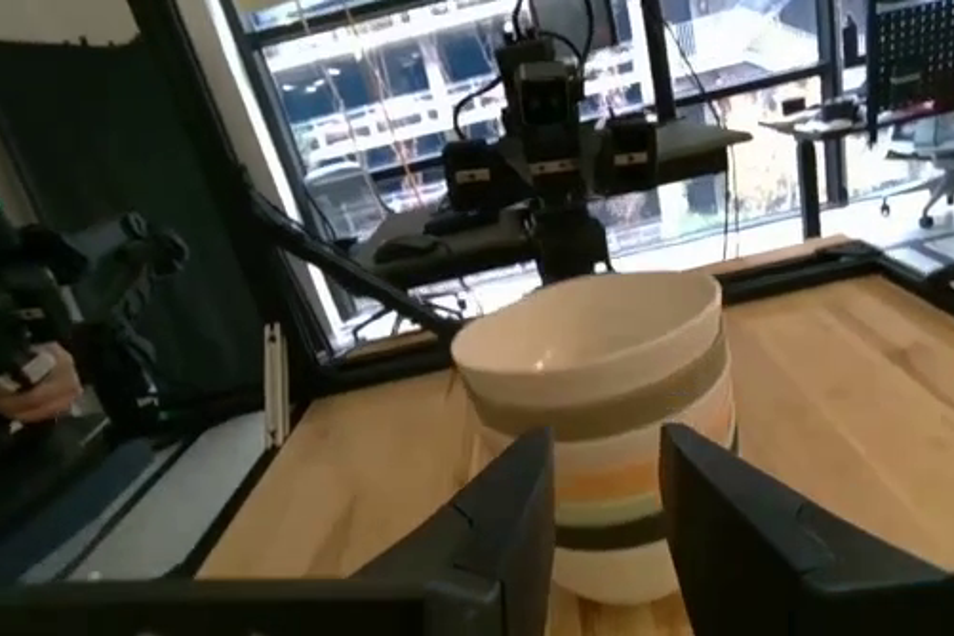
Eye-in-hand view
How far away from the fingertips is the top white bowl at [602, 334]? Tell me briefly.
Right now, the top white bowl at [602, 334] is 300 mm from the gripper tips.
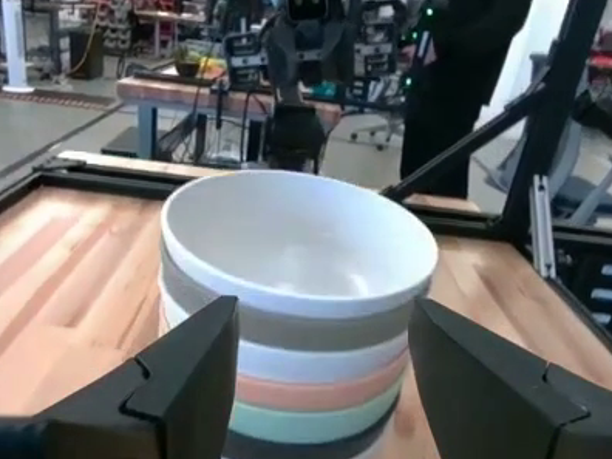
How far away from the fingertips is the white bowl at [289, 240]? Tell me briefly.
Right now, the white bowl at [289, 240] is 231 mm from the gripper tips.
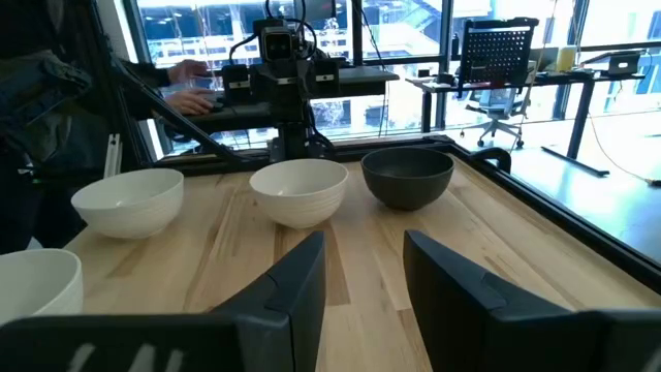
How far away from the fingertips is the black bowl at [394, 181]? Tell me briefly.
Right now, the black bowl at [394, 181] is 399 mm from the gripper tips.
